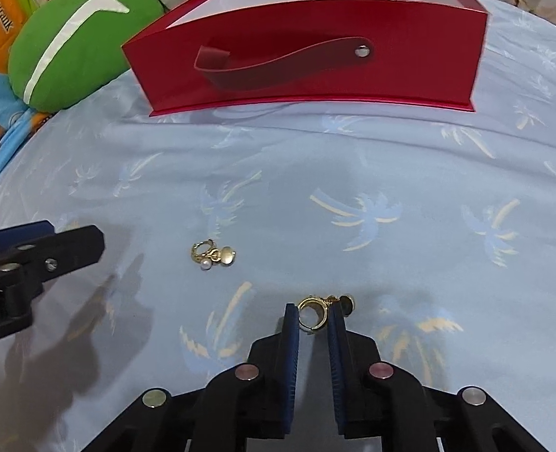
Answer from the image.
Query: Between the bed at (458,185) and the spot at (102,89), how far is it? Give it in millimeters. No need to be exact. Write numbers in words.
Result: Five hundred eighty millimetres.
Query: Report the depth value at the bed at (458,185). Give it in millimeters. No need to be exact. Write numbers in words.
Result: One hundred fifty-eight millimetres.
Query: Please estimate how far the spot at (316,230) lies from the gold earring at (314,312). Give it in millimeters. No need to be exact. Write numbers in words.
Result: Forty-seven millimetres.
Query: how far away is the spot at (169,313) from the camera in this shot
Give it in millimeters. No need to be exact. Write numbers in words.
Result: One hundred forty-six millimetres.
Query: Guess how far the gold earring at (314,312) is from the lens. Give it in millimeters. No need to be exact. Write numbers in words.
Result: One hundred thirty millimetres.
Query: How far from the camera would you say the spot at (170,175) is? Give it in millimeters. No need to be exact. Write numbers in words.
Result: Two hundred seventeen millimetres.
